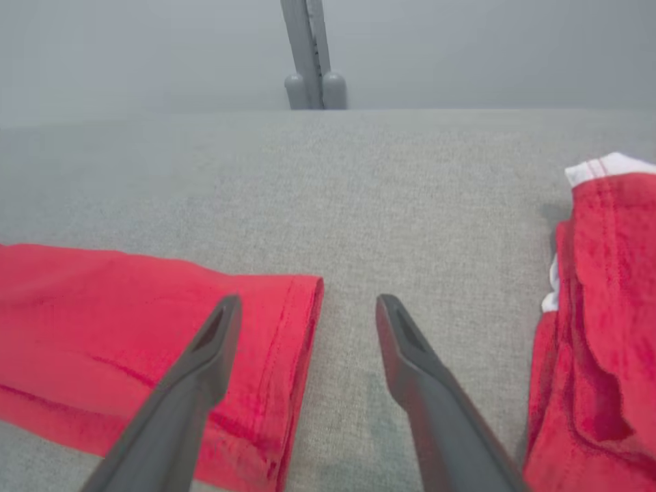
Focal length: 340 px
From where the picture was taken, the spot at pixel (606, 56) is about 19.9 in away.
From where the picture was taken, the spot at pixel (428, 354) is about 3.2 in away.
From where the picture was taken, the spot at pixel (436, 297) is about 7.7 in away.
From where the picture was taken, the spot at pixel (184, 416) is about 2.5 in away.
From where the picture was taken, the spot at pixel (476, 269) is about 8.0 in away.
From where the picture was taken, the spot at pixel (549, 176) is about 9.7 in away.
